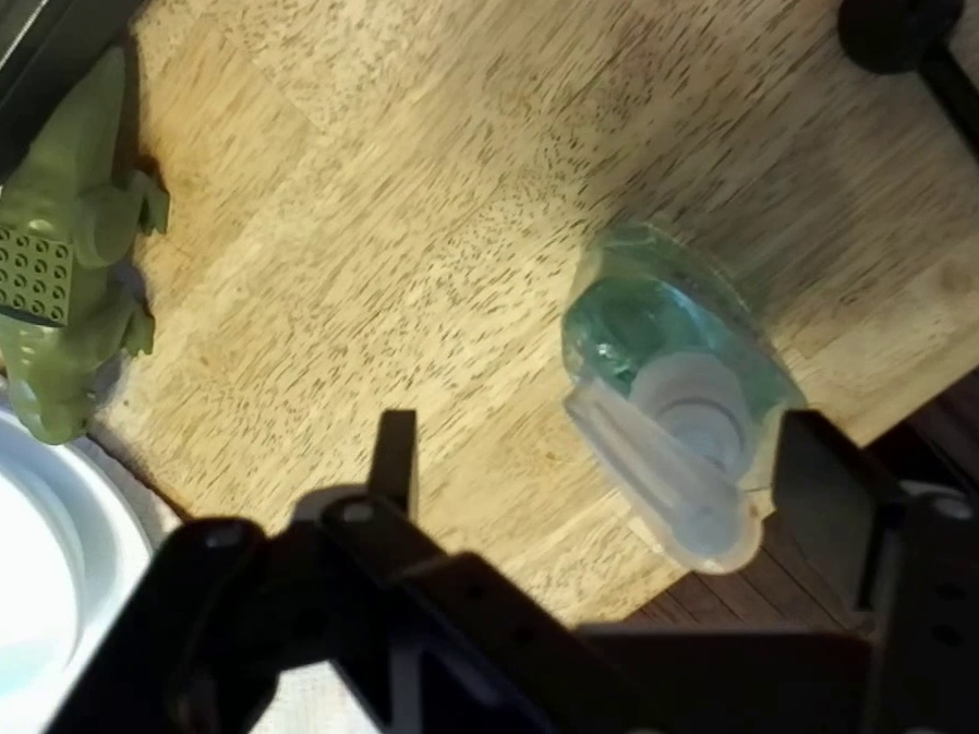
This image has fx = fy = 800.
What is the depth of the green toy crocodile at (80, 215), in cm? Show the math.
True span ≈ 15.1 cm
Edges: (55, 442), (97, 62)
Apparent span = √((97 - 55)² + (442 - 62)²) = 382 px
Distance = focal length × true span / apparent span = 800 × 15.1 / 382 = 31.6 cm
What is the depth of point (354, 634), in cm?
11.9
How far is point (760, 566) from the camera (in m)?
1.281
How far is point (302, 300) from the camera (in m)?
0.332
